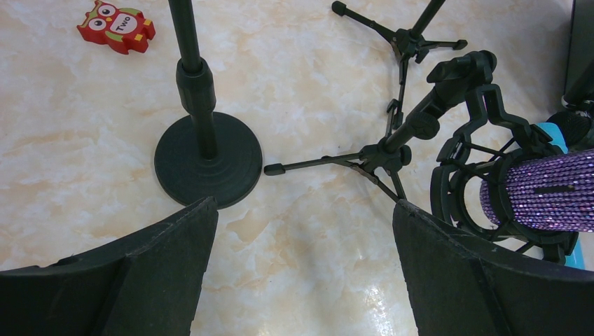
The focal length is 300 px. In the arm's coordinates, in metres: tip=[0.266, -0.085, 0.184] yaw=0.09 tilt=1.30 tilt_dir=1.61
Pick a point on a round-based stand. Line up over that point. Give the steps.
Round-based stand: at (195, 178)
Where the gripper would land: (271, 257)
Offset right in the image ≈ -0.081 m
Offset up in the image ≈ 0.072 m
Image right, in the arm's axes = (cos(yaw), sin(yaw)) = (cos(0.09), sin(0.09)) = (0.996, 0.090)
Image up, in the arm's axes = (-sin(yaw), cos(yaw)) = (-0.090, 0.996)
Move = offset right · image right + offset up · image up = -0.081 · (0.996, 0.090) + 0.072 · (-0.090, 0.996) = (-0.087, 0.064) m
New position = tip + move = (0.266, -0.085) + (-0.087, 0.064) = (0.179, -0.021) m
Length of the move = √((-0.087)² + 0.064²) = 0.108 m
Lined up already (within 0.02 m)? 0.108 ≥ 0.02, so no
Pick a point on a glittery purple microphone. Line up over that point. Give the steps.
Glittery purple microphone: at (549, 187)
Where the gripper would land: (271, 257)
Offset right in the image ≈ 0.124 m
Offset up in the image ≈ 0.010 m
Image right, in the arm's axes = (cos(yaw), sin(yaw)) = (cos(0.09), sin(0.09)) = (0.996, 0.090)
Image up, in the arm's axes = (-sin(yaw), cos(yaw)) = (-0.090, 0.996)
Move = offset right · image right + offset up · image up = 0.124 · (0.996, 0.090) + 0.010 · (-0.090, 0.996) = (0.123, 0.021) m
New position = tip + move = (0.266, -0.085) + (0.123, 0.021) = (0.389, -0.064) m
Length of the move = √(0.123² + 0.021²) = 0.125 m
Lined up already (within 0.02 m)? 0.125 ≥ 0.02, so no
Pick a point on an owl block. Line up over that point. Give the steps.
Owl block: at (116, 27)
Where the gripper would land: (271, 257)
Offset right in the image ≈ -0.193 m
Offset up in the image ≈ 0.247 m
Image right, in the arm's axes = (cos(yaw), sin(yaw)) = (cos(0.09), sin(0.09)) = (0.996, 0.090)
Image up, in the arm's axes = (-sin(yaw), cos(yaw)) = (-0.090, 0.996)
Move = offset right · image right + offset up · image up = -0.193 · (0.996, 0.090) + 0.247 · (-0.090, 0.996) = (-0.214, 0.229) m
New position = tip + move = (0.266, -0.085) + (-0.214, 0.229) = (0.052, 0.144) m
Length of the move = √((-0.214)² + 0.229²) = 0.313 m
Lined up already (within 0.02 m)? 0.313 ≥ 0.02, so no
